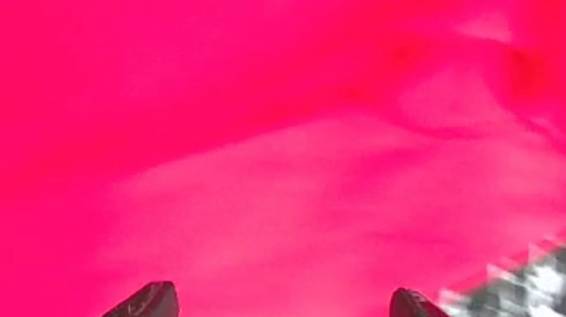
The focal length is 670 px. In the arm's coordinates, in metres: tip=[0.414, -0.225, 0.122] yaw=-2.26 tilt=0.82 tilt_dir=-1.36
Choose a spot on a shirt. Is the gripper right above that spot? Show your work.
Shirt: at (254, 53)
Where the gripper would land: (122, 207)
Offset right in the picture ≈ 0.050 m
Offset up in the picture ≈ 0.051 m
Picture right, in the arm's axes = (cos(yaw), sin(yaw)) = (cos(-2.26), sin(-2.26)) = (-0.636, -0.772)
Picture up, in the arm's axes = (-sin(yaw), cos(yaw)) = (0.772, -0.636)
Move = offset right × picture right + offset up × picture up = 0.050 × (-0.636, -0.772) + 0.051 × (0.772, -0.636) = (0.008, -0.071) m
New position = tip + move = (0.414, -0.225) + (0.008, -0.071) = (0.422, -0.296) m
Distance to move = √(0.008² + (-0.071)²) = 0.071 m
Lined up (within 0.02 m)? 0.071 ≥ 0.02, so no
